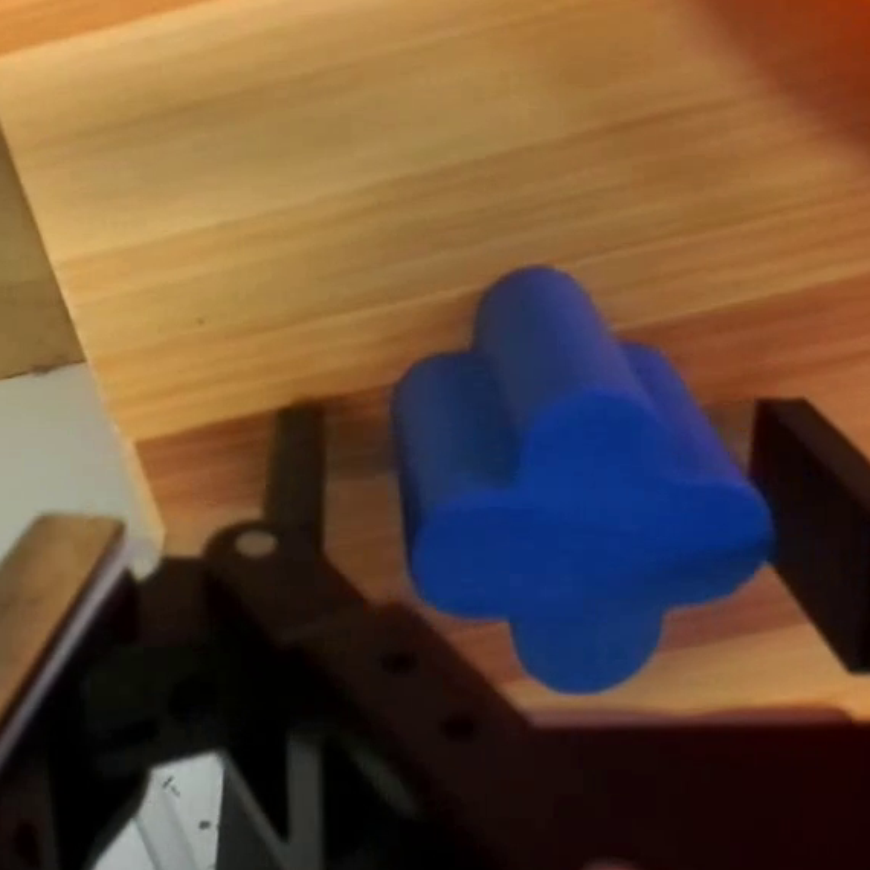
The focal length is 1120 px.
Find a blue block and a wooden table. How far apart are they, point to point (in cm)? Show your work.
Blue block: at (577, 510), depth ≈ 13.0 cm
Wooden table: at (365, 161), depth ≈ 15.0 cm
Offset across the image ≈ 5.0 cm
Depth offset = 15.0 − 13.0 = 2.0 cm
Total distance = √(offset across the image² + depth offset²) = √(5.0² + 2.0²) = 5.4 cm
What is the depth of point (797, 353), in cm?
16.2
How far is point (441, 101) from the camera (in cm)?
14.7
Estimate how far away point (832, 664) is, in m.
0.185
